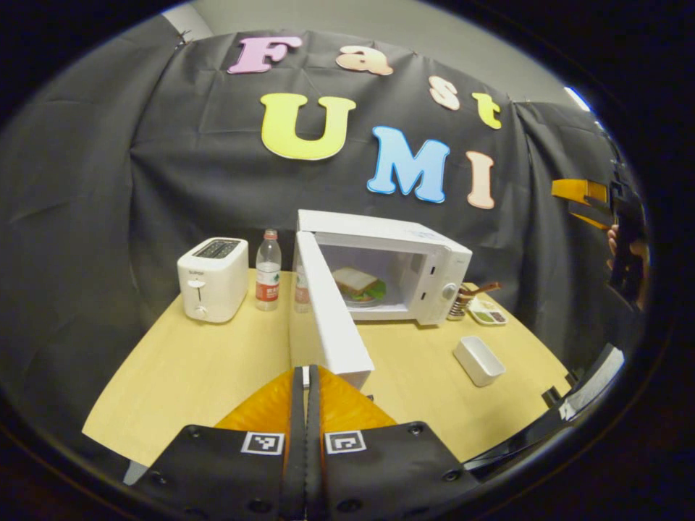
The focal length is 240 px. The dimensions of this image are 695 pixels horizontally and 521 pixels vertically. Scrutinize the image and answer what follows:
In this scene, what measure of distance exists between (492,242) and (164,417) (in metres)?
1.399

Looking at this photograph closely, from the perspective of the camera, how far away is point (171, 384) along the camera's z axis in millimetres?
277

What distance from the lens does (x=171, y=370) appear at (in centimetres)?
30.7

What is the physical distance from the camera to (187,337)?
0.415m

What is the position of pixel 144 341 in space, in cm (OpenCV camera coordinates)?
(-45.1, 21.6, 34.3)

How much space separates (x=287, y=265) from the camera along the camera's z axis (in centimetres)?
83.7

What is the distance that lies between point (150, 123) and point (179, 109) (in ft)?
0.424

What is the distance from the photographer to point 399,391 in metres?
0.401

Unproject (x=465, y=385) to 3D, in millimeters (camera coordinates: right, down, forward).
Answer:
(300, 324, 422)

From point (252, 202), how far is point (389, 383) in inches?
28.87

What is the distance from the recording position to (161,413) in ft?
0.678

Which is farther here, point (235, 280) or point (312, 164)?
point (312, 164)

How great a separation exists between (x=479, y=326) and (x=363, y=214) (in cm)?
63.3

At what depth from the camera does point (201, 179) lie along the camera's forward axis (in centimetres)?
63.3

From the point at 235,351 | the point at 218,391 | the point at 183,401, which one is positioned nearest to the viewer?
the point at 183,401

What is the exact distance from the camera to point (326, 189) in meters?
0.795

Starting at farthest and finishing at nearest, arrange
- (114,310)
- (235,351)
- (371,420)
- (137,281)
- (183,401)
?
1. (137,281)
2. (114,310)
3. (235,351)
4. (183,401)
5. (371,420)

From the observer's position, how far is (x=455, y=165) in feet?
2.896

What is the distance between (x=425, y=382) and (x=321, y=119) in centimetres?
96.9

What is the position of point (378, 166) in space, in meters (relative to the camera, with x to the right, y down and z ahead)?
(0.132, -0.406, 0.824)

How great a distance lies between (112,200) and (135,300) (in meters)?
0.476

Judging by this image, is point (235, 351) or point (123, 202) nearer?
point (235, 351)

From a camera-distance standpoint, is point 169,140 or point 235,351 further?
point 169,140
